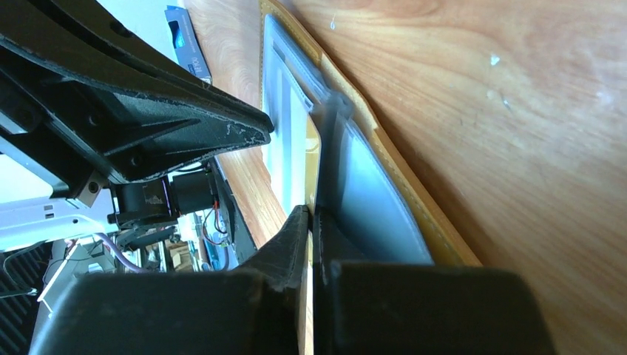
1. Pixel <78, 63> to pixel <166, 132>, how far (meters)? Tell me briefly.
As the crow flies, pixel <78, 63> to pixel <166, 132> is 0.044 metres.
2. Pixel <303, 194> to pixel <326, 159>, how far (meters)? Tell me briefly.
As the crow flies, pixel <303, 194> to pixel <326, 159> is 0.024 metres.
3. Pixel <260, 140> to pixel <55, 274>, how far (meters)? Tell me briefly.
As the crow flies, pixel <260, 140> to pixel <55, 274> is 0.930 metres.
4. Between pixel <78, 63> and pixel <55, 274>, which is further from where the shot was taken? Tell me briefly.
Comparing pixel <78, 63> and pixel <55, 274>, the more distant object is pixel <55, 274>.
